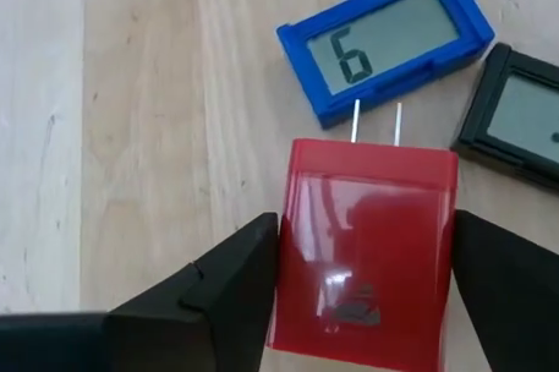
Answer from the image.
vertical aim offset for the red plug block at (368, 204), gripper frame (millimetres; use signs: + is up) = 10
